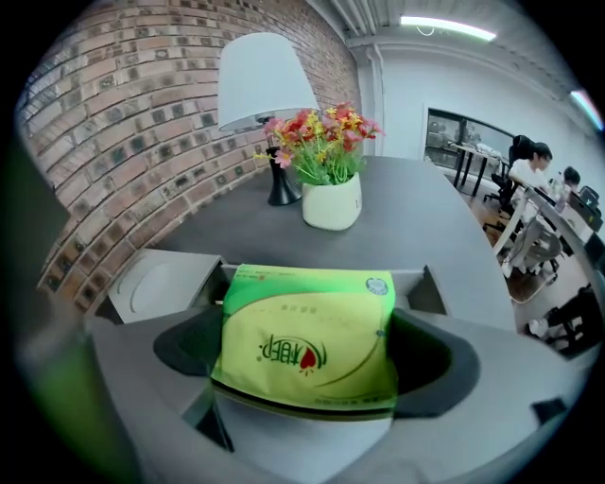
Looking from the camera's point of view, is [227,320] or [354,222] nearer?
[227,320]

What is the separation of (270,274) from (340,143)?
0.608 feet

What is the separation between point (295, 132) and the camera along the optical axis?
0.14 metres

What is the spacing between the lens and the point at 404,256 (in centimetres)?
18.0

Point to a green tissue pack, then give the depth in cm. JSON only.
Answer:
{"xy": [306, 336], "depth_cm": 7.2}

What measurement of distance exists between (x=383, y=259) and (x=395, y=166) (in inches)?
20.04

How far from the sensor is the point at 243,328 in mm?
77

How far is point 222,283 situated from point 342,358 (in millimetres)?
145

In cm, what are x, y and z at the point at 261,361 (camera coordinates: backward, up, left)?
(-6.4, -6.8, 2.4)

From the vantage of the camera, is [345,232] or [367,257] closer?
[367,257]

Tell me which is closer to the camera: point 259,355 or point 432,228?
point 259,355

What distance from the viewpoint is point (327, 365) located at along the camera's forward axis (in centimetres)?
6.1

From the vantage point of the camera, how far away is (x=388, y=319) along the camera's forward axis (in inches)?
3.20

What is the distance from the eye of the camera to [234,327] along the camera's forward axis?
0.08m

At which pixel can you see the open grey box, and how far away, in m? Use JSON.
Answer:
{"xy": [421, 287], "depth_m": 0.110}

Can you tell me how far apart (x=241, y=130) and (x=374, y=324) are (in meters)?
0.77

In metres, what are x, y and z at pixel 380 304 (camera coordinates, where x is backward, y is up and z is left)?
(-0.087, -0.044, -0.053)

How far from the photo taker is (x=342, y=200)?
213mm

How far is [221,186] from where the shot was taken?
20.72 inches
